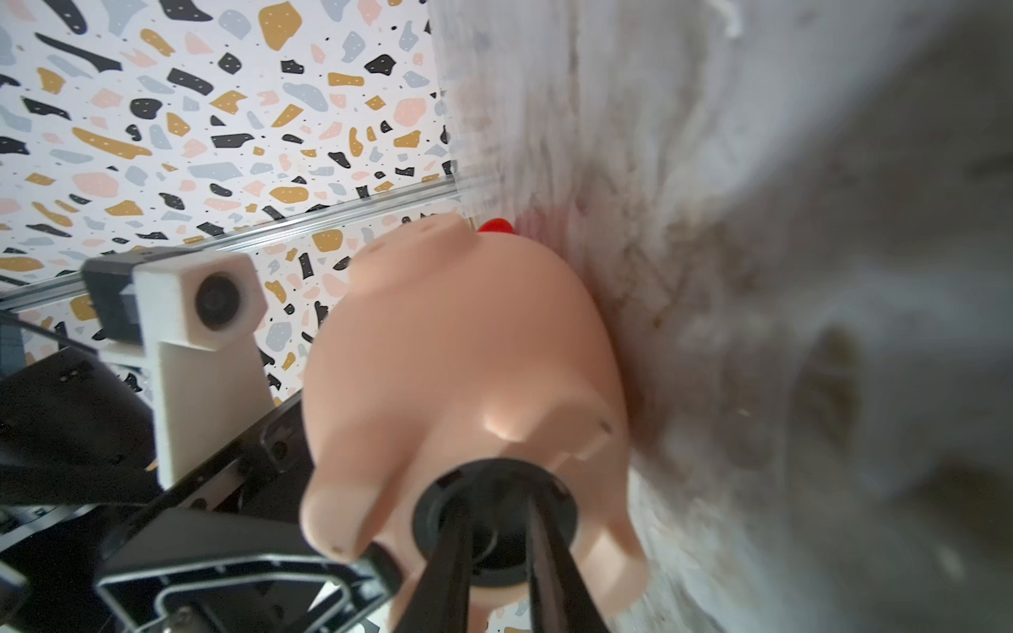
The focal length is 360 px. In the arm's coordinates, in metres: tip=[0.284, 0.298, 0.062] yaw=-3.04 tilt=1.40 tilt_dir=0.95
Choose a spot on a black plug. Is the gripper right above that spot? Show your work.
Black plug: pixel (494, 515)
Where the gripper would land: (501, 516)
Gap right in the image ≈ -0.001 m
Gap up in the image ≈ 0.006 m
Image right, in the arm's axes = (cos(yaw), sin(yaw)) = (cos(-3.04), sin(-3.04)) = (-0.995, -0.101)
Image up, in the arm's axes = (-sin(yaw), cos(yaw)) = (0.101, -0.995)
Move = gap right * image right + gap up * image up = -0.001 * (-0.995, -0.101) + 0.006 * (0.101, -0.995) = (0.002, -0.006) m
Goal = tip + move = (0.284, 0.298) + (0.002, -0.006) = (0.286, 0.292) m
Length of the move = sqrt(0.002^2 + (-0.006)^2) = 0.006 m
Lined up (within 0.02 m)? 0.006 < 0.02, so yes
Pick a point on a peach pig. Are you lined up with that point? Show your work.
Peach pig: pixel (466, 356)
Where the gripper would land: (501, 516)
Gap right in the image ≈ -0.037 m
Gap up in the image ≈ 0.024 m
Image right, in the arm's axes = (cos(yaw), sin(yaw)) = (cos(-3.04), sin(-3.04)) = (-0.995, -0.101)
Image up, in the arm's axes = (-sin(yaw), cos(yaw)) = (0.101, -0.995)
Move = gap right * image right + gap up * image up = -0.037 * (-0.995, -0.101) + 0.024 * (0.101, -0.995) = (0.039, -0.020) m
Goal = tip + move = (0.284, 0.298) + (0.039, -0.020) = (0.323, 0.278) m
Length of the move = sqrt(0.039^2 + (-0.020)^2) = 0.044 m
Lined up (within 0.02 m)? 0.044 >= 0.02, so no
